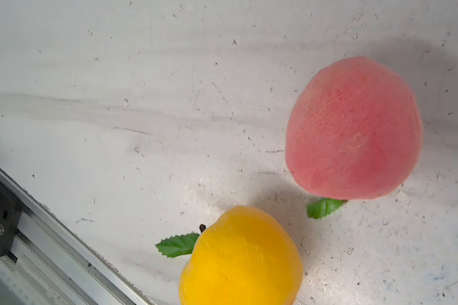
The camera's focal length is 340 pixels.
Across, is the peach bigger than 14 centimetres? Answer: no
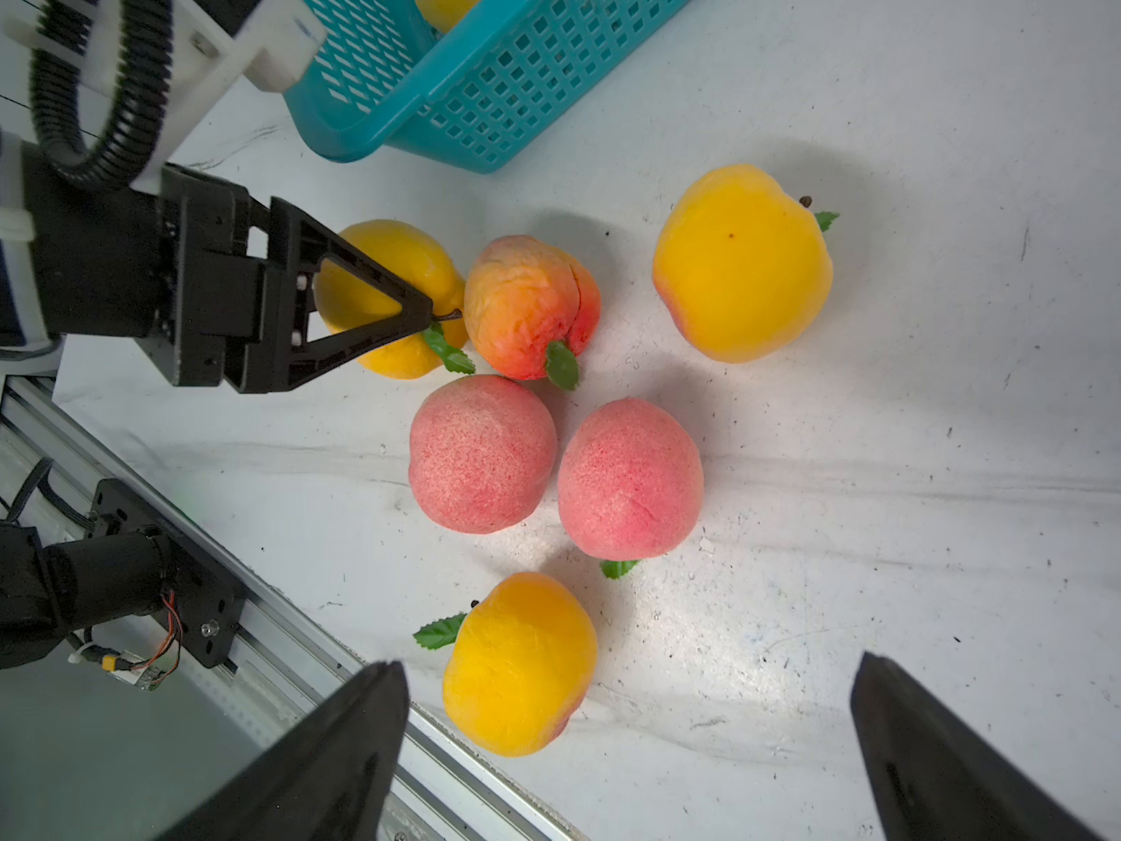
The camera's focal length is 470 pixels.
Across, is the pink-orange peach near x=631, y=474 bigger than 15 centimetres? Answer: no
